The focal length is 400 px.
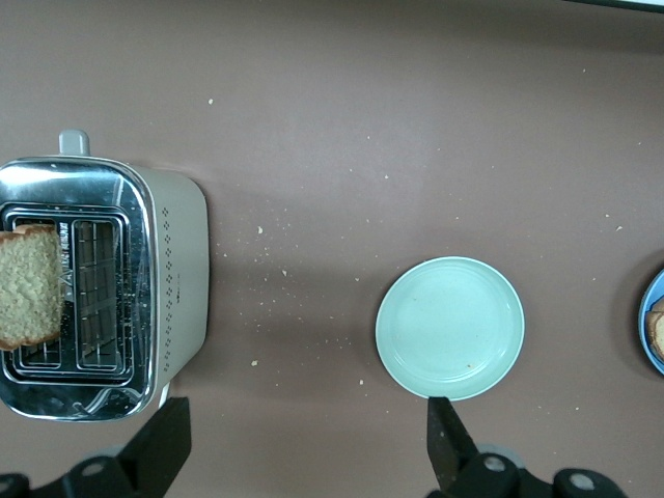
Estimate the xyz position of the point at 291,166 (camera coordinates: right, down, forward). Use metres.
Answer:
(-0.058, -0.114, 0.528)

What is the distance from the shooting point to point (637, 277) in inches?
21.63

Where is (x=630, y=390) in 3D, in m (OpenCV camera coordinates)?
(0.421, 0.196, 0.569)

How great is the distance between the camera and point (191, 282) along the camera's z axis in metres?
0.462

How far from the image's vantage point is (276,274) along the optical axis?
21.43 inches

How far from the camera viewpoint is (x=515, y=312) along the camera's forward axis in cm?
53.7

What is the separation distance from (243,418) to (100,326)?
26.9 centimetres

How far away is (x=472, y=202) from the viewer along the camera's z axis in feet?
1.756

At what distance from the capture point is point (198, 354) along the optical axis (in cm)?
55.7

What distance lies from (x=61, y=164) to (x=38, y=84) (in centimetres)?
25.9

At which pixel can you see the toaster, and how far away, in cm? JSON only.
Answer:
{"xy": [99, 285], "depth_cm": 37.4}

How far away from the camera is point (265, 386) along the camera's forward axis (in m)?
0.563

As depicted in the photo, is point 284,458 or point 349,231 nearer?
point 349,231

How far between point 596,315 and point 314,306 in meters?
0.391

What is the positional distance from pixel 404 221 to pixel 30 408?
0.452 meters

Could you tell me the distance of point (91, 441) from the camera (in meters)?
0.573

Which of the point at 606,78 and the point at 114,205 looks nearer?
the point at 114,205
